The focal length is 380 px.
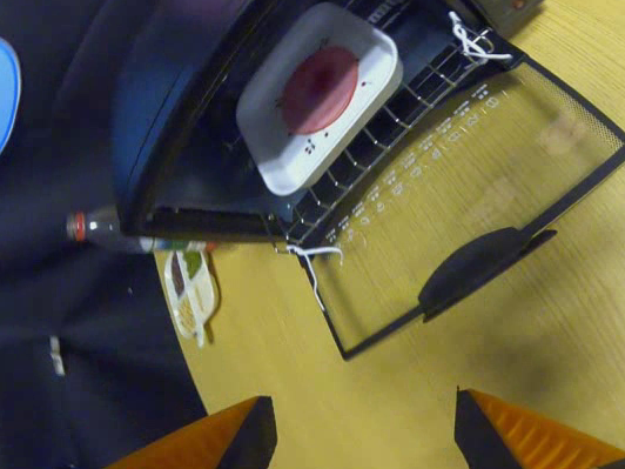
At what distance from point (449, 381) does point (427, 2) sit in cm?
34.0

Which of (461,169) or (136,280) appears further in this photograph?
(136,280)

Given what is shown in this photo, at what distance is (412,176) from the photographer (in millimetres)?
304

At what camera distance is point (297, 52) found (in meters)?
0.304

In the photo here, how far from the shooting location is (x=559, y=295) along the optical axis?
0.220 meters

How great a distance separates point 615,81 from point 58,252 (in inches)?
36.36

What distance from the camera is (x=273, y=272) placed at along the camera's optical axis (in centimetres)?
44.0

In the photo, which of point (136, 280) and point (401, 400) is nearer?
point (401, 400)

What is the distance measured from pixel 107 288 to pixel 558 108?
942 millimetres

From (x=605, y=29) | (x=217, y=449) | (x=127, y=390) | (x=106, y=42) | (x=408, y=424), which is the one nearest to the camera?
(x=217, y=449)

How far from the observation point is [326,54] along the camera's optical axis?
279 millimetres

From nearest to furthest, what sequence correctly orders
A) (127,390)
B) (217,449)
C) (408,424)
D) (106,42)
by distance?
(217,449)
(408,424)
(106,42)
(127,390)

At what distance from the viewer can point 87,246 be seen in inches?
28.86

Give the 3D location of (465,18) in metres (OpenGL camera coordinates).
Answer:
(0.094, 0.165, -0.201)

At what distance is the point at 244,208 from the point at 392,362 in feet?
0.668

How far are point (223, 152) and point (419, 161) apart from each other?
20.1 cm

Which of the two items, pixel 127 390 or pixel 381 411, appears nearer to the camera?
pixel 381 411

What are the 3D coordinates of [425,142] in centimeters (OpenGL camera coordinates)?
(9.0, 8.6, -29.4)

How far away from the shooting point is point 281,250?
0.424 m

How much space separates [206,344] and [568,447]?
564 millimetres

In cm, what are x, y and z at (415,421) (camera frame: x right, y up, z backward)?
(8.8, -19.5, -30.2)

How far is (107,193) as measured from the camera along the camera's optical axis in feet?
2.232

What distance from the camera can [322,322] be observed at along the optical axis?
0.386 meters
